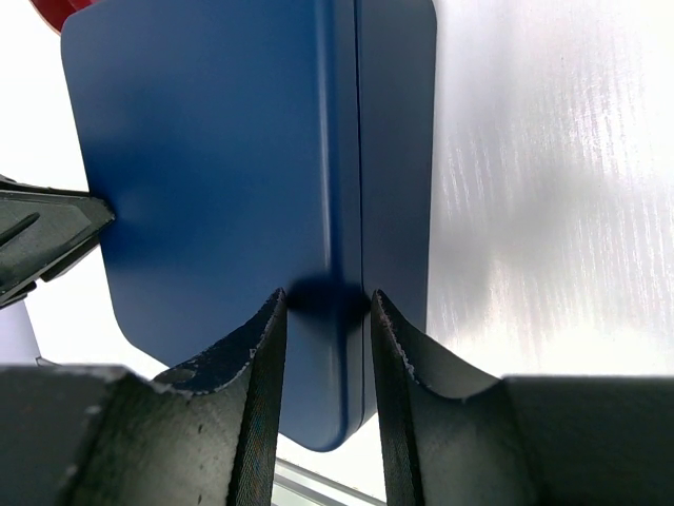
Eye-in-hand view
the point at column 30, row 338 camera depth ... 62.1 cm
far object the point at column 323, row 112 vs the point at column 113, row 187 ... the point at column 113, row 187
direct distance the point at column 113, row 187–the point at column 30, row 338 ... 56.9 cm
the point at column 559, row 104–the point at column 648, row 84 distance ... 2.3 cm
depth reading for the point at column 489, row 286 ... 16.2 cm
camera range to the point at column 559, row 104 ... 13.2 cm
the point at column 648, row 84 camera distance ... 11.8 cm
